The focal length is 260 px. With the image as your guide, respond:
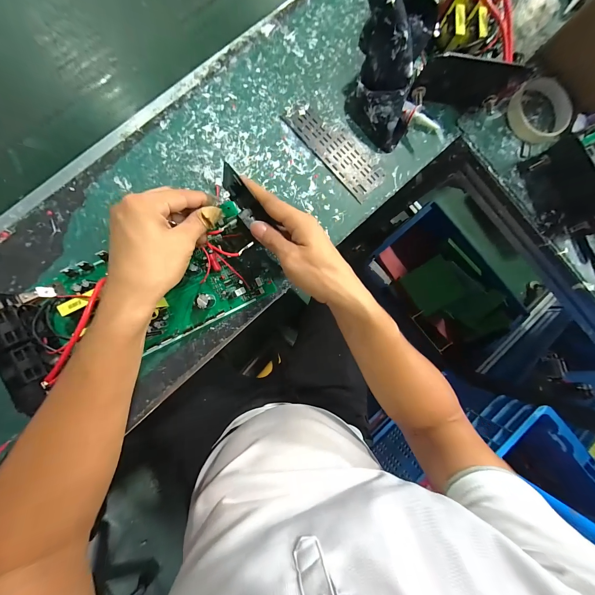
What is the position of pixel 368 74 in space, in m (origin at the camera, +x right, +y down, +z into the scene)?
(0.090, -0.282, 0.326)

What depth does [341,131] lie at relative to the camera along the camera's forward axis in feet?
1.149

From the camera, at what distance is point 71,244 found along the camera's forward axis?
1.023 ft

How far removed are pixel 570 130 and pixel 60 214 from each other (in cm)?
69.1

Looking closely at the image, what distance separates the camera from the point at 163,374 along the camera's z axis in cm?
32.3

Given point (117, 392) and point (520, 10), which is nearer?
point (117, 392)

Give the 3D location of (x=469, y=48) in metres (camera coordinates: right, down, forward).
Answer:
(0.227, -0.329, 0.341)

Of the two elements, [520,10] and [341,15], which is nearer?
[341,15]

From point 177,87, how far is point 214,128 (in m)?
0.068

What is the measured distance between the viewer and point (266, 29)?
1.119ft

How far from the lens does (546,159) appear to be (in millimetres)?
362

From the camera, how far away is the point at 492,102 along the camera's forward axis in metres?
0.353

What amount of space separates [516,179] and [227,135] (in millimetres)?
413

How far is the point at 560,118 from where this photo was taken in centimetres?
37.5

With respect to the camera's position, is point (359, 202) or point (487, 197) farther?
point (487, 197)

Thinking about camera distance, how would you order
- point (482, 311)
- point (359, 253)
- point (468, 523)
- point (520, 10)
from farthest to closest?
point (359, 253)
point (482, 311)
point (520, 10)
point (468, 523)

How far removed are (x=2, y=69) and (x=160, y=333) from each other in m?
1.075

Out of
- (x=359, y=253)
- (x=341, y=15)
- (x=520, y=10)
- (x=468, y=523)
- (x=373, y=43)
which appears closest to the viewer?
(x=468, y=523)

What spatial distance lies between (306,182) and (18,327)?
35.6 cm

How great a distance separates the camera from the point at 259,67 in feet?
1.115

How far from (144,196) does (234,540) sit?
1.064 ft

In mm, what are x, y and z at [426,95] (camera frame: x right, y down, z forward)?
(176, -275, 351)

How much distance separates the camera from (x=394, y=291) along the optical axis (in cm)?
94.1
